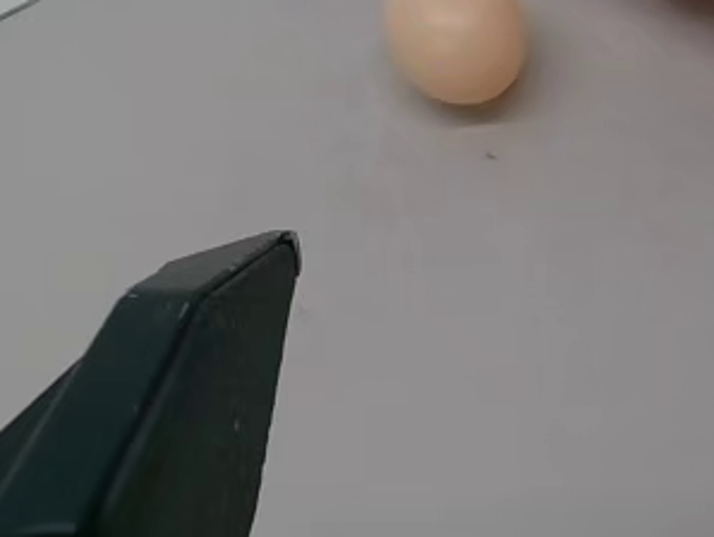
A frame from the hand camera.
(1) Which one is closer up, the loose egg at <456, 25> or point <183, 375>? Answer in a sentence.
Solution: Between the loose egg at <456, 25> and point <183, 375>, the one that comes first in depth is point <183, 375>.
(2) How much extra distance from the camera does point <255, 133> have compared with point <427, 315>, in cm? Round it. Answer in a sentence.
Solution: Taking point <427, 315> as the reference, point <255, 133> is farther away by 5 centimetres.
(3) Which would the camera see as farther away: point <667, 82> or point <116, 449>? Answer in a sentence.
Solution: Of point <667, 82> and point <116, 449>, the one sitting further away is point <667, 82>.
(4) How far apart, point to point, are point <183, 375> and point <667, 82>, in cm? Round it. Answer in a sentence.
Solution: The Euclidean distance from point <183, 375> to point <667, 82> measures 21 centimetres.
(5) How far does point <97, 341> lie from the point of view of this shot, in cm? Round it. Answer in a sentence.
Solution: Point <97, 341> has a depth from the camera of 8 centimetres.
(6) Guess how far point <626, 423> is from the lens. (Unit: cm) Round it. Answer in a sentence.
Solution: The estimated depth of point <626, 423> from the camera is 20 centimetres.
